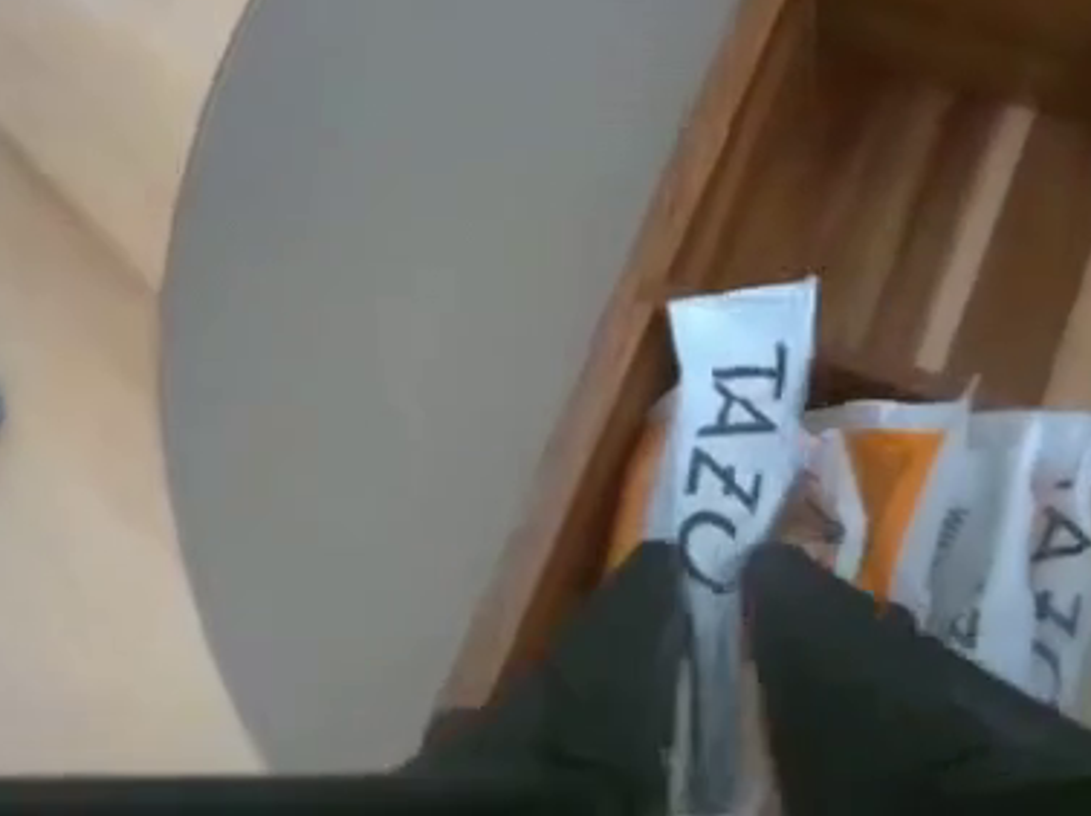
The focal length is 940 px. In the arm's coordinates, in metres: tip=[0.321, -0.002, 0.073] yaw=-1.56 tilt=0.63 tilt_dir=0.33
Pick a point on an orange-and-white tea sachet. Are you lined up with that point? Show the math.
Orange-and-white tea sachet: at (889, 496)
Where the gripper would land if lowered vertically: (780, 611)
Offset right in the image ≈ 0.020 m
Offset up in the image ≈ 0.011 m
Image right, in the arm's axes = (cos(yaw), sin(yaw)) = (cos(-1.56), sin(-1.56)) = (0.011, -1.000)
Image up, in the arm's axes = (-sin(yaw), cos(yaw)) = (1.000, 0.011)
Move = offset right * image right + offset up * image up = 0.020 * (0.011, -1.000) + 0.011 * (1.000, 0.011) = (0.011, -0.020) m
New position = tip + move = (0.321, -0.002) + (0.011, -0.020) = (0.332, -0.022) m
Length of the move = sqrt(0.011^2 + (-0.020)^2) = 0.023 m
Lined up (within 0.02 m)? 0.023 >= 0.02, so no
